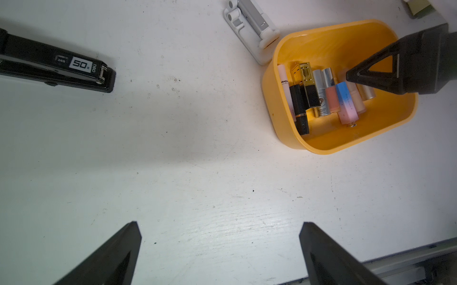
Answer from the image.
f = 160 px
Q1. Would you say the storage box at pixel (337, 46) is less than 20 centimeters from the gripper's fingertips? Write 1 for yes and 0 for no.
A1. 0

